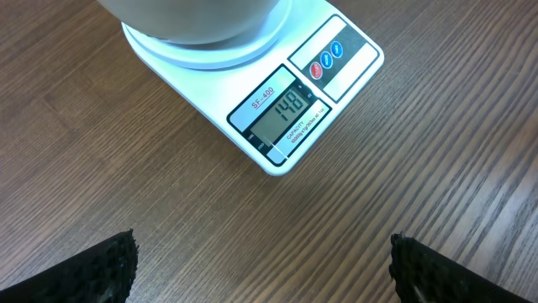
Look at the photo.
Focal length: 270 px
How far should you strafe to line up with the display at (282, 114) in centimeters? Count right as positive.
1.0
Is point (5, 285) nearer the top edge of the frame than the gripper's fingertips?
no
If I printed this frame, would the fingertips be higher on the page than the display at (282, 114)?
no
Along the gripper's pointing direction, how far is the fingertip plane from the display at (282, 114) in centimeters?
13.4
